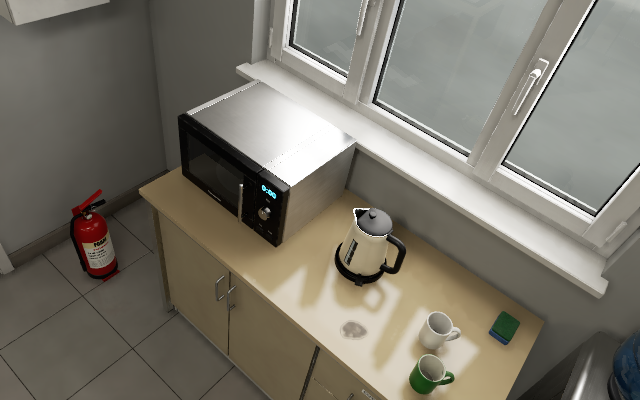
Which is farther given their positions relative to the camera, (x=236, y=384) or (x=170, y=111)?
(x=170, y=111)

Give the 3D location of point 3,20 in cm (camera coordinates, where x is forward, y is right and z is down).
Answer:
(167.8, -115.4, -65.5)

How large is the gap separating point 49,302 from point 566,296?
7.334 ft

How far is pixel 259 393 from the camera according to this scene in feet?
6.825

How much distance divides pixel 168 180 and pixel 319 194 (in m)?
0.587

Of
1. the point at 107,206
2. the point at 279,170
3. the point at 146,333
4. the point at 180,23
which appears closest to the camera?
the point at 279,170

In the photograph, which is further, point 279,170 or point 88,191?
point 88,191

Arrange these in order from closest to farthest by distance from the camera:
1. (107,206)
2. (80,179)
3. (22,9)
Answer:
(22,9) < (80,179) < (107,206)

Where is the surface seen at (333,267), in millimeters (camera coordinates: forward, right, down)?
(1575, 46, 231)

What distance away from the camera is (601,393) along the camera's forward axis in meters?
1.257

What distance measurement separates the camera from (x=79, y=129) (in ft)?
7.167

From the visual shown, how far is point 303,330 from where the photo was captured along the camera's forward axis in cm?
140.6

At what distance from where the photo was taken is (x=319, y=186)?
1574mm

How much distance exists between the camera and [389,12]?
145.8 cm

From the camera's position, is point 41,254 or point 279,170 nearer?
point 279,170

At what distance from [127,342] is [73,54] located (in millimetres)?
1308

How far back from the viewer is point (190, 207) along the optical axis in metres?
1.663

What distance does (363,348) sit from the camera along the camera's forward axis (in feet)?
4.538

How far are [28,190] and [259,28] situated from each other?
1337mm

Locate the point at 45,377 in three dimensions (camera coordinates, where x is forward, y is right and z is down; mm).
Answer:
(1989, -1186, 767)

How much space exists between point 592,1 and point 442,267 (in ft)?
3.046

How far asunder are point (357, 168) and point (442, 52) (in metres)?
1.840

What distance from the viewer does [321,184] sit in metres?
1.579
